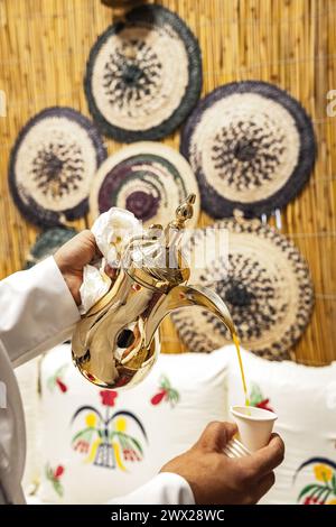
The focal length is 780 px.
Could you tell me whether the white pillow at <131, 415> would fit into a gap 67 cm wide?

Yep

Could you tell me whether the coffee pot lid at <160, 251> would fit into a gap 5 cm wide?

Nope

Could you tell me whether the gold coffee pot at <139, 306> would fit into a gap 10 cm wide?

Nope

Could you tell me whether the black and white woven plate at <249, 289> would fit into a gap 10 cm wide?

Nope

Could you tell me whether the disposable paper cup at <253, 425> would fit into a gap 13 cm wide?

Yep

